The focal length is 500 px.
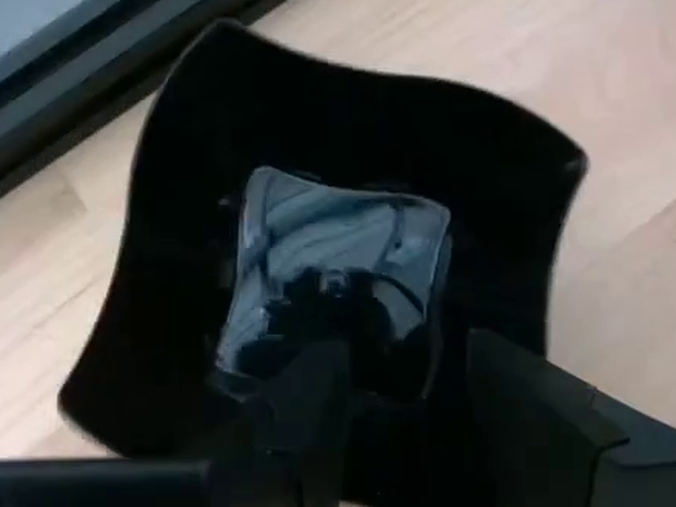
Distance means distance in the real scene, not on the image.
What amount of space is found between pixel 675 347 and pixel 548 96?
0.073m

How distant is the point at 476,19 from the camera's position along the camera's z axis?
14.0cm

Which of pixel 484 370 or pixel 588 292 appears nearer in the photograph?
pixel 484 370

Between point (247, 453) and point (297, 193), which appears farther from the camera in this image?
point (297, 193)

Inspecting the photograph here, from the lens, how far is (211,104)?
0.114 meters

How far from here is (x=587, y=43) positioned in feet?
0.446

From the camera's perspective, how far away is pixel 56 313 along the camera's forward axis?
0.139m

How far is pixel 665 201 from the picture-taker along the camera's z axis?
0.418ft

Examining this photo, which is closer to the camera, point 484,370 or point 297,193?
point 484,370

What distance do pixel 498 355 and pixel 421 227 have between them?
0.141 ft

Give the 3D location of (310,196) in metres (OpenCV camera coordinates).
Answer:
(-0.007, -0.014, 0.126)

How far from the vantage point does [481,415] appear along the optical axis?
3.70 inches

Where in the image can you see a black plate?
(339, 208)

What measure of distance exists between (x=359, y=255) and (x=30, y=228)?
9.5cm

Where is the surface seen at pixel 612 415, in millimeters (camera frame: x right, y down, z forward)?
(37, 22, 65)

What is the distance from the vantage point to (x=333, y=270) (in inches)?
4.86

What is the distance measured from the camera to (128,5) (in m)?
0.132
